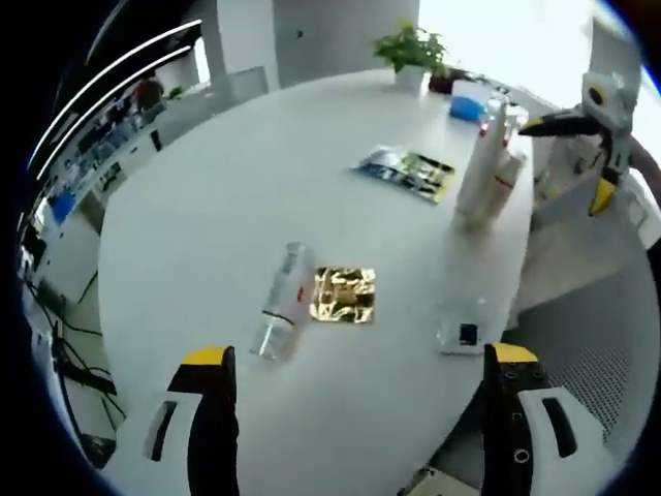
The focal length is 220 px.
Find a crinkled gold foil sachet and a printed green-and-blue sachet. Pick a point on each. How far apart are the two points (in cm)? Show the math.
Crinkled gold foil sachet: at (344, 295), depth ~ 22.1 cm
Printed green-and-blue sachet: at (408, 173), depth ~ 33.7 cm
Gap across the image ~ 20.3 cm
Depth gap = 33.7 - 22.1 = 11.6 cm
Distance = sqrt(gap across the image**2 + depth gap**2) = sqrt(20.3**2 + 11.6**2) = 23.4 cm
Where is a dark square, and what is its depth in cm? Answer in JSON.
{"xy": [465, 333], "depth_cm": 19.0}
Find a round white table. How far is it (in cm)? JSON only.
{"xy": [207, 206], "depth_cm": 31.6}
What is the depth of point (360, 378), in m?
0.173
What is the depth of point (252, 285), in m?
0.228
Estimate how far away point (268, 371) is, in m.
0.175
